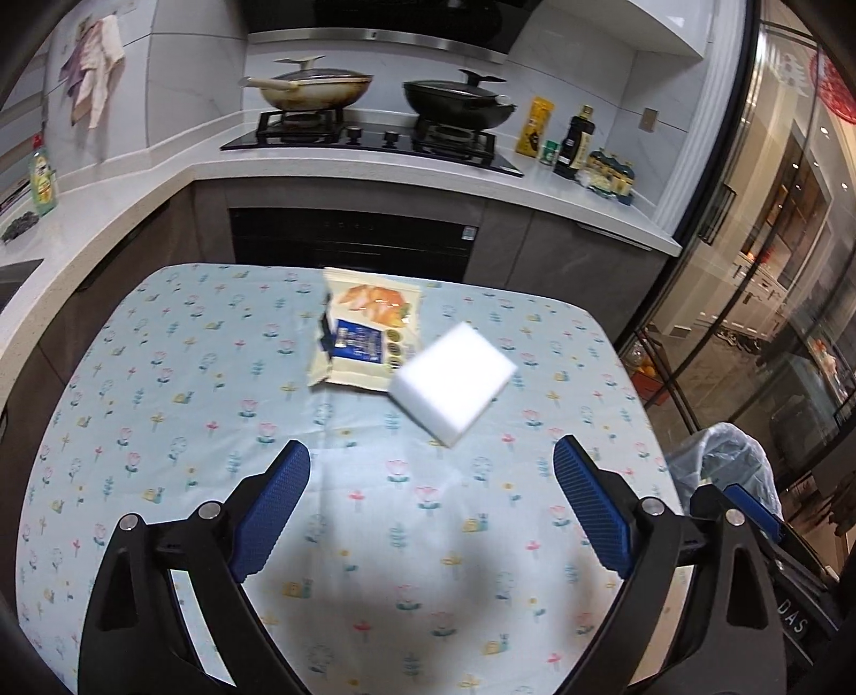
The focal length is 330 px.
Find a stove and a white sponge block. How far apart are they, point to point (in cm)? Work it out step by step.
Stove: at (325, 129), depth ≈ 70.8 cm
White sponge block: at (453, 379), depth ≈ 26.3 cm
Difference across the image ≈ 67.7 cm
Depth difference = 70.8 − 26.3 = 44.5 cm
Total distance = √(difference across the image² + depth difference²) = √(67.7² + 44.5²) = 81.0 cm
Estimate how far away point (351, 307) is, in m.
0.307
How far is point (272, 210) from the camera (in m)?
0.635
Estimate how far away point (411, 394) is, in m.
0.250
